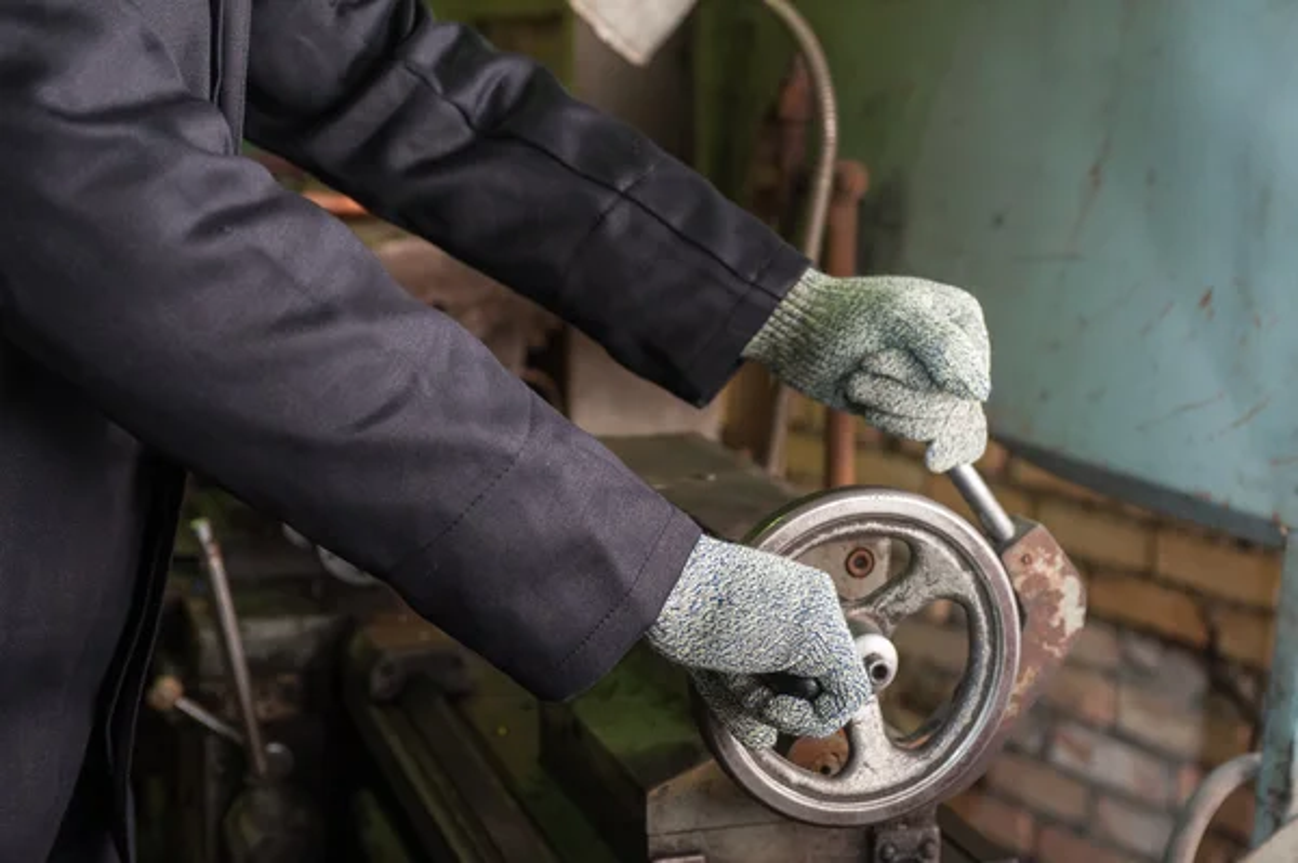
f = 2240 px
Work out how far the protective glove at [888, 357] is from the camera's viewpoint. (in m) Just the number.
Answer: 1.31
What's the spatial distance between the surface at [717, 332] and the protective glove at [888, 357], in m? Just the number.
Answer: 0.11
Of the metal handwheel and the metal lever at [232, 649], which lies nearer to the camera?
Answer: metal handwheel
